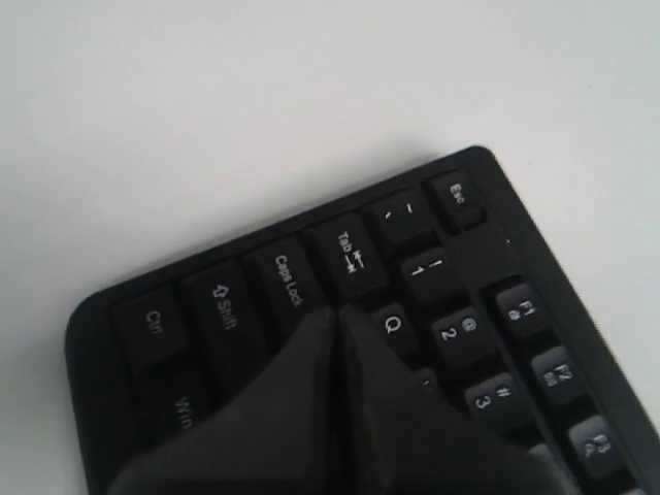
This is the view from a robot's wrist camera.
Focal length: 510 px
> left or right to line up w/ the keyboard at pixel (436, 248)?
right
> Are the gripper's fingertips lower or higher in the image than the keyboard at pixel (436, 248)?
lower
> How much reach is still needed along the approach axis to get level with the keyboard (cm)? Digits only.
4
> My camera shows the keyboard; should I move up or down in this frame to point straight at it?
up
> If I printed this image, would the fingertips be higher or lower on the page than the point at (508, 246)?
lower
